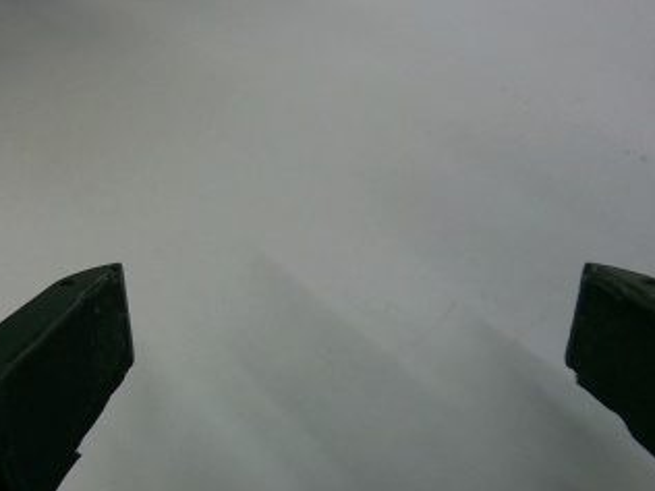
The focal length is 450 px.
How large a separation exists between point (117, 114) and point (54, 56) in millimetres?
66

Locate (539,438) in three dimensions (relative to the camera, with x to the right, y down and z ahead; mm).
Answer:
(50, 46, 109)

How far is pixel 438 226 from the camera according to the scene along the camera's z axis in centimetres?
14.2

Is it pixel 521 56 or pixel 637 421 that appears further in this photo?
pixel 521 56

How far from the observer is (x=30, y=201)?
6.58 inches

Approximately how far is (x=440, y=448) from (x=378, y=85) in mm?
131

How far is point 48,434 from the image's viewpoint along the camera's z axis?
63 millimetres

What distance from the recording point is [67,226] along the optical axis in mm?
158

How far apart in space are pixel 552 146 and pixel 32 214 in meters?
0.187

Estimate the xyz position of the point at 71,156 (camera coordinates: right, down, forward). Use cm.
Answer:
(-10.4, -3.6, 17.7)

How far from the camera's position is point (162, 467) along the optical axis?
11.3cm

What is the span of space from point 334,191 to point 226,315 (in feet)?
0.179

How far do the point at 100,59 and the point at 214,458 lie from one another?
0.628ft

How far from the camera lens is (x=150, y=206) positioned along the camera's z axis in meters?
0.159

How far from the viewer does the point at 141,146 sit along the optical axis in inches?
6.91

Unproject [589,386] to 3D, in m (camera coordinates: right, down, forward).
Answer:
(0.048, 0.026, 0.085)

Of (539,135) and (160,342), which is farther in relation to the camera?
(539,135)

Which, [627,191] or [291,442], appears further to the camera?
[627,191]

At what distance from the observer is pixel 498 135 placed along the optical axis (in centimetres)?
15.8

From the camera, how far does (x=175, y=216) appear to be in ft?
0.509

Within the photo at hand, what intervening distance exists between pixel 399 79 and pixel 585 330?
125 millimetres

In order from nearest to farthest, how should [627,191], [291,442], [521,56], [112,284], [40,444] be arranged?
[40,444], [112,284], [291,442], [627,191], [521,56]

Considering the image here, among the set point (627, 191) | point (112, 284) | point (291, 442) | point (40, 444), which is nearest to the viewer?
point (40, 444)
